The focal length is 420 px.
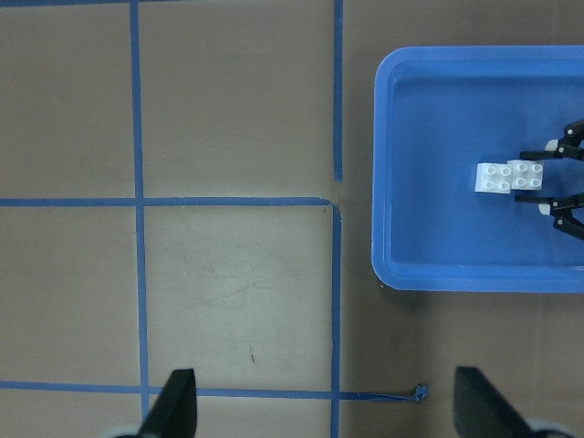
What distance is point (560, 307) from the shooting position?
0.499 meters

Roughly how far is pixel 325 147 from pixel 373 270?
0.520ft

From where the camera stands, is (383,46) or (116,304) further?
(116,304)

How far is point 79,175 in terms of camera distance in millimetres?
523

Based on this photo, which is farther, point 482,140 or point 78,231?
point 78,231

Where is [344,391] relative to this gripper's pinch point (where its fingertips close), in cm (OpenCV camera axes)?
(5.0, 15.3, 36.4)

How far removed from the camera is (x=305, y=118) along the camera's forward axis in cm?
50.0

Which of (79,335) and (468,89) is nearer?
(468,89)

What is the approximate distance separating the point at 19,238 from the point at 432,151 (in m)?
0.521

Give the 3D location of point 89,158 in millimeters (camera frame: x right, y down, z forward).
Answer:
(-251, -77, 520)

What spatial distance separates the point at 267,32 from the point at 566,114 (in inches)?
13.99

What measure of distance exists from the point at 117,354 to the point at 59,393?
9.6 cm

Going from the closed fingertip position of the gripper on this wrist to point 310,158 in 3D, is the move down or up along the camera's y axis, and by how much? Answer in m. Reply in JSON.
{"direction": "up", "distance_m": 0.132}

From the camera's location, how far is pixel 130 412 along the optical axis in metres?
0.544

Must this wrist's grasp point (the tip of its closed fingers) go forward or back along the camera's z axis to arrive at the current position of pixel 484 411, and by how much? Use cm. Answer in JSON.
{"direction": "back", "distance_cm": 3.8}

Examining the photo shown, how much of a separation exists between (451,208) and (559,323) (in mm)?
189

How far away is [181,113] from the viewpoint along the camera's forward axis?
0.509 m

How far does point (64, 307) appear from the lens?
0.538 metres

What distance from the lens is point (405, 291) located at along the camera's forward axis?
0.509 metres

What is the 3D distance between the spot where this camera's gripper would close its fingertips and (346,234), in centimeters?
35.4

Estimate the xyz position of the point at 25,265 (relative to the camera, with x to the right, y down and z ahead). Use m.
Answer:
(-0.342, 0.056, 0.537)

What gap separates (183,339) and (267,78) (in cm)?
33.7

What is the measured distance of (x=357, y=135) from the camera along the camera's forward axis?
19.60 inches

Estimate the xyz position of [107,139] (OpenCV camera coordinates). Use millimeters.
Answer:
(-229, -100, 517)

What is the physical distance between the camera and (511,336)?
50.6 centimetres
